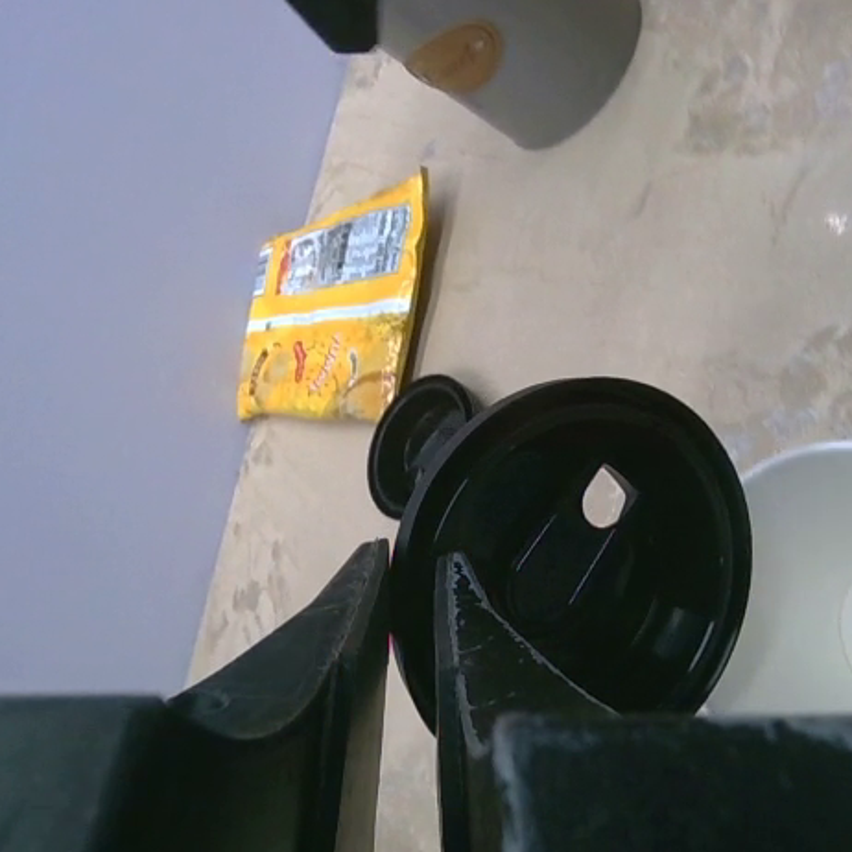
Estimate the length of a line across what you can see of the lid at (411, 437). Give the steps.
True span ≈ 8.8 cm
Endpoints: (371, 495), (453, 379)
Span in the image = √((453 − 371)² + (495 − 379)²) = 142 px
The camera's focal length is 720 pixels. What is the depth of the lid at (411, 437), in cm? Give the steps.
Depth = focal length × true span ÷ span in the image = 720 × 8.8 ÷ 142 = 44.6 cm
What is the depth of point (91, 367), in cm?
57.2
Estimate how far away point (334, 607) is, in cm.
10.8
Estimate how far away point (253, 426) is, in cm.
65.3
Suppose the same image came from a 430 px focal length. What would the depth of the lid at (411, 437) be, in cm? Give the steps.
Depth = focal length × true span ÷ span in the image = 430 × 8.8 ÷ 142 = 26.6 cm
